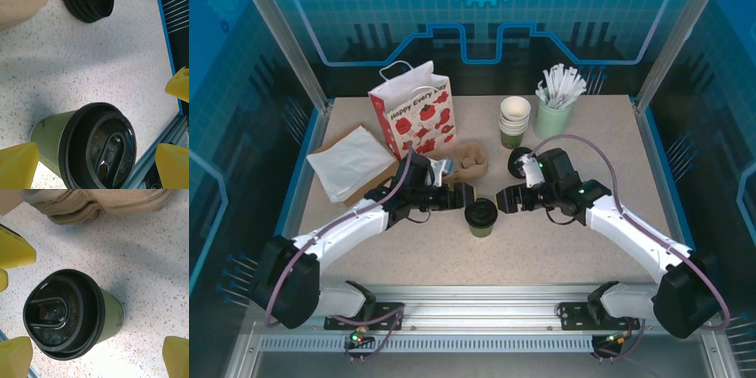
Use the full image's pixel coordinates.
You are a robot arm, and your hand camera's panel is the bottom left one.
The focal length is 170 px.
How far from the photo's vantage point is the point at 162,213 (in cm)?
24.9

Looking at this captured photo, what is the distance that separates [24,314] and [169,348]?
0.452 ft

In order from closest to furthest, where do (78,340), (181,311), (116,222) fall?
(78,340)
(181,311)
(116,222)

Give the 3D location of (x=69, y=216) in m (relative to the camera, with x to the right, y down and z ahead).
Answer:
(-0.040, -0.105, 0.265)

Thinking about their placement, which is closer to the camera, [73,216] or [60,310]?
[60,310]

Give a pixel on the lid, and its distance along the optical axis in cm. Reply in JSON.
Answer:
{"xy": [63, 314], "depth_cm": 15.5}

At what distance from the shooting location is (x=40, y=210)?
0.858ft

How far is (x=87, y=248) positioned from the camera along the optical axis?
304 mm

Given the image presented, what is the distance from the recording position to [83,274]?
16.6cm

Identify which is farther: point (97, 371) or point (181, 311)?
point (97, 371)

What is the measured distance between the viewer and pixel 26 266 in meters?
0.376

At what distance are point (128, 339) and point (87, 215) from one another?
19.4 cm

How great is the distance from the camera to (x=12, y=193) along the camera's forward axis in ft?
1.309

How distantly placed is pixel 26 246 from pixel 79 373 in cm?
20.5

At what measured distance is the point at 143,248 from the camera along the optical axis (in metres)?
0.253

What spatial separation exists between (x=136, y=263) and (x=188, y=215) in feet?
0.313

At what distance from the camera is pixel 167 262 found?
9.18 inches

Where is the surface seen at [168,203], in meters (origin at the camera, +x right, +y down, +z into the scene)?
(0.109, -0.117, 0.248)
